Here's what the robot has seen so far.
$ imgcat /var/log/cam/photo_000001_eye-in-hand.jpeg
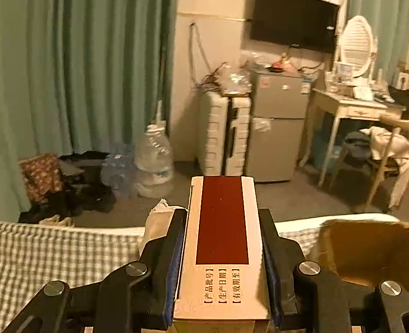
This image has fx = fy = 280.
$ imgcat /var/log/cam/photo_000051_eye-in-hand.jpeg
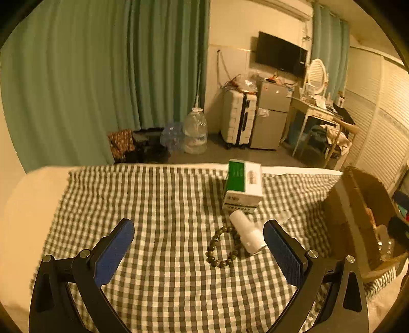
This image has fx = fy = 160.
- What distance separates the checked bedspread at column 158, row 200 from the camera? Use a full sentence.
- The camera sees the checked bedspread at column 158, row 200 at a depth of 0.35 m.
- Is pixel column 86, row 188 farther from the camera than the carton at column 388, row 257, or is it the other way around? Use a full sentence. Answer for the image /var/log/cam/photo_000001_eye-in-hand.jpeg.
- Looking at pixel column 86, row 188 and the carton at column 388, row 257, the one further back is pixel column 86, row 188.
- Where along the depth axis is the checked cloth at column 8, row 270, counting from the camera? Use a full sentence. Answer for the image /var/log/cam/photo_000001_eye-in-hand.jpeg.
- The camera sees the checked cloth at column 8, row 270 at a depth of 0.46 m.
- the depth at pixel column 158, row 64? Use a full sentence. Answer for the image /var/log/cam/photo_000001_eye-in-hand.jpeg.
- The distance from the camera to pixel column 158, row 64 is 1.92 m.
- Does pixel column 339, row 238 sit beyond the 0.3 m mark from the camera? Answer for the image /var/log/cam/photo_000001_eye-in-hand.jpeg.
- yep
